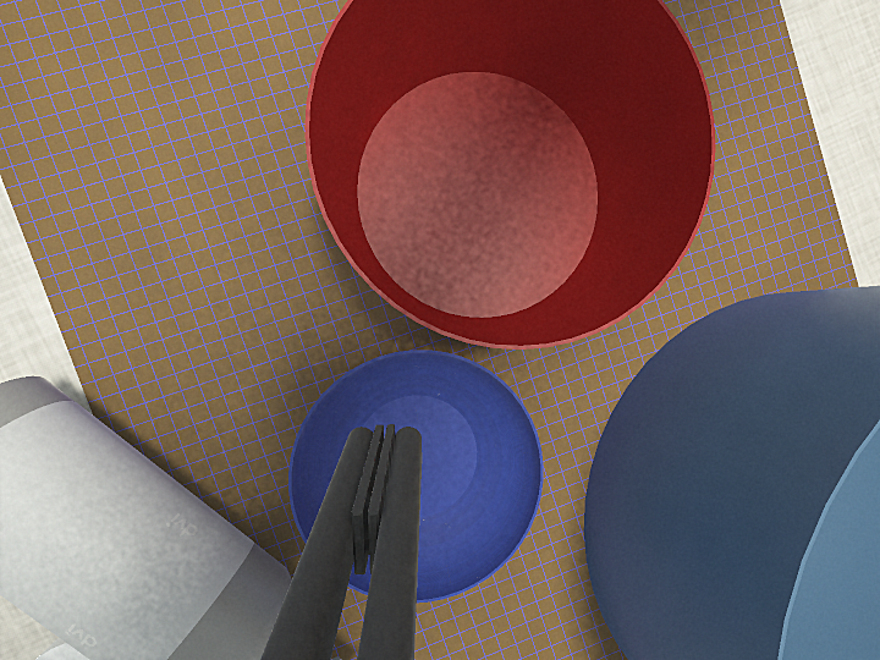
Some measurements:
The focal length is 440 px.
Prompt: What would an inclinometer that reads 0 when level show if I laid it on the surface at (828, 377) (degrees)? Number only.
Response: 90

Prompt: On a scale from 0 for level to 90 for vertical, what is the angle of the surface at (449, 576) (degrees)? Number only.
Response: 66

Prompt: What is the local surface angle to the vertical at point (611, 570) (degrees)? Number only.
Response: 0

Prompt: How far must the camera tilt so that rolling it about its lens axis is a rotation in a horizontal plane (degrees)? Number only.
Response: 6

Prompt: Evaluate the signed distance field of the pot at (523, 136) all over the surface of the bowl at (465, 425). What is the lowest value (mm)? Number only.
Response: 10

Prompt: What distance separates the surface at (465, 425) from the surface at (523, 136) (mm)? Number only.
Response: 143

